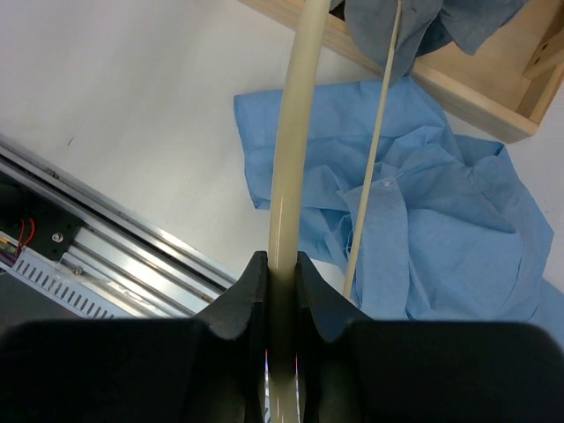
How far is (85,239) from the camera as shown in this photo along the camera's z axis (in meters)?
0.490

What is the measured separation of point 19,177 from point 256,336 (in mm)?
559

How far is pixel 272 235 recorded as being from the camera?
12.2 cm

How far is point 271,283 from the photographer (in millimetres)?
119

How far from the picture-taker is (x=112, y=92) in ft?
1.638

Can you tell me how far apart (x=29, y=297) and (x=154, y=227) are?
0.675 feet

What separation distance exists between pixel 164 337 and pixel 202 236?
1.534ft

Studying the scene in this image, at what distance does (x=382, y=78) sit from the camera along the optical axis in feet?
1.624

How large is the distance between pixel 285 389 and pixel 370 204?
21.9 centimetres

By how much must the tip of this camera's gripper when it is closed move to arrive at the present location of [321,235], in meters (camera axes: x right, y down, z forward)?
(0.049, 0.008, 0.312)

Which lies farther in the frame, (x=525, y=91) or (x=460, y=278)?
(x=525, y=91)

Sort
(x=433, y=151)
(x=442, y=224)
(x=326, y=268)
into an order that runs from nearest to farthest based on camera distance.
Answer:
(x=442, y=224) → (x=433, y=151) → (x=326, y=268)

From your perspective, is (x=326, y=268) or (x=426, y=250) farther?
(x=326, y=268)

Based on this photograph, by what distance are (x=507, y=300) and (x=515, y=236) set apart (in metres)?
0.063

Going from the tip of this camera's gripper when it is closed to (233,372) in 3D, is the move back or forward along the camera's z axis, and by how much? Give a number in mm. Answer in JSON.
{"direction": "back", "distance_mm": 98}

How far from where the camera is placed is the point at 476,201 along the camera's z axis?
34.3 centimetres

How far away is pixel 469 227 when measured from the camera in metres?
0.304

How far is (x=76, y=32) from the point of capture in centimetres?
50.5

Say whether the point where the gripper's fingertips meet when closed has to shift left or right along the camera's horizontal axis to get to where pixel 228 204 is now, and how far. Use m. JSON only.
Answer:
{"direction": "left", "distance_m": 0.079}

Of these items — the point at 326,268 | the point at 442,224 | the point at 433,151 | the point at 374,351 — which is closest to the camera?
the point at 374,351

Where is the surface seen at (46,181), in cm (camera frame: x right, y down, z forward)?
(-34.9, -4.9, 49.8)

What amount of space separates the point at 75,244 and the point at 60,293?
0.235 feet

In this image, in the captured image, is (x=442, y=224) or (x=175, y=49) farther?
(x=175, y=49)

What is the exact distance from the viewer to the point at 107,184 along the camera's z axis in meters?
0.493

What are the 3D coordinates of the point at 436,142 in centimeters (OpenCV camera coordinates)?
(18.6, -9.0, 42.3)

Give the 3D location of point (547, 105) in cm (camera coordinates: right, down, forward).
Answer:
(34.2, -14.4, 44.5)

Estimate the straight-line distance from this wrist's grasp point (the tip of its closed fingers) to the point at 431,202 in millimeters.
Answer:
255
